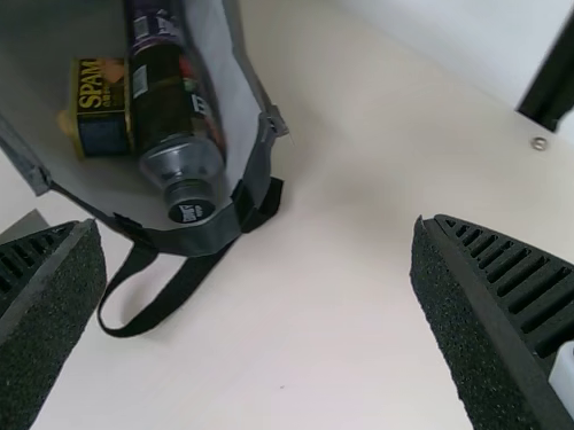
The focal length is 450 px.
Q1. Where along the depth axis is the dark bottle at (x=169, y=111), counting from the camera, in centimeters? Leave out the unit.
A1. 36.9

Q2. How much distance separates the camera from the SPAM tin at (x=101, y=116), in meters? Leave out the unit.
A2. 0.388

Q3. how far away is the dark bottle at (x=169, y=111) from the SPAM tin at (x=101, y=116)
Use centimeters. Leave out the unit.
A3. 6.7

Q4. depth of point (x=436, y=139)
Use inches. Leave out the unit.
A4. 16.0

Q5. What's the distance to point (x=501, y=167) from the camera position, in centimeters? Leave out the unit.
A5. 39.0

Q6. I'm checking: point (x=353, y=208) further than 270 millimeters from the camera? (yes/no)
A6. Yes.

